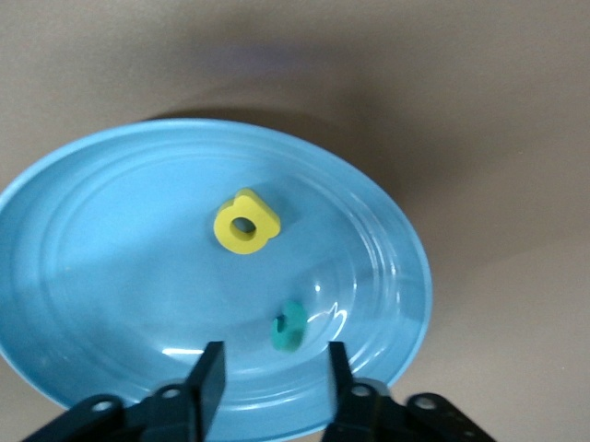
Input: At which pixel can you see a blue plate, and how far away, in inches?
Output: 111,230, 6 in
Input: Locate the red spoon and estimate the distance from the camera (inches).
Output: No red spoon in view
